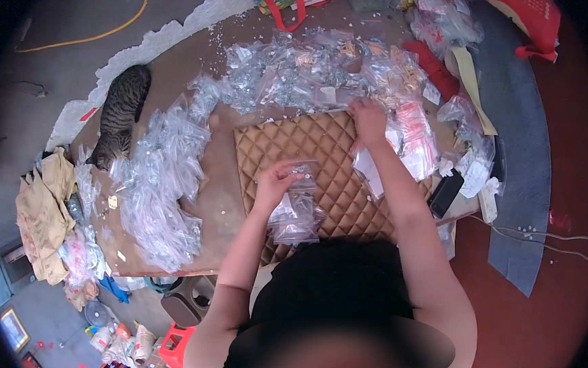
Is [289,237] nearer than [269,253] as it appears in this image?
Yes

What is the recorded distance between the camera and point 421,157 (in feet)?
1.703

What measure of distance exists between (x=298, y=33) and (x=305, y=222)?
0.570 meters

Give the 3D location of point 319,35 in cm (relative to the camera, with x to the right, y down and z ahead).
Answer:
(7.5, -45.2, 51.5)

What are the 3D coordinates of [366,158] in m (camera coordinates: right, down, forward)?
(0.200, -0.070, 0.550)

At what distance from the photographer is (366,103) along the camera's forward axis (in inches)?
18.27

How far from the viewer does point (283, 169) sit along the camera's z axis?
45.3 centimetres

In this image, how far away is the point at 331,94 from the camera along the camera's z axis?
0.528 m

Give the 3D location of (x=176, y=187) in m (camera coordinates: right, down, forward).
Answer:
(-0.355, 0.007, 0.562)

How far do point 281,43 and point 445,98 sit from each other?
0.534m

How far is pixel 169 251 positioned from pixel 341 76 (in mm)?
782

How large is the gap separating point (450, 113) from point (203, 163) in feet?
2.555

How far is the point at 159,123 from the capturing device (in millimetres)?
588

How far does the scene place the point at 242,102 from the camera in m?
0.570

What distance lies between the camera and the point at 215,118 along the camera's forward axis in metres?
0.590

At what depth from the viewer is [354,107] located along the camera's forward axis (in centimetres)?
48.6

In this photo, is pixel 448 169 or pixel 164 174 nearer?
pixel 448 169

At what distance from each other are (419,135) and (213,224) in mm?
698

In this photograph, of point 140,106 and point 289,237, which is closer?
point 289,237

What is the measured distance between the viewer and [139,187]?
0.637 metres

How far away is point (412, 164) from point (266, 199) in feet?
1.370
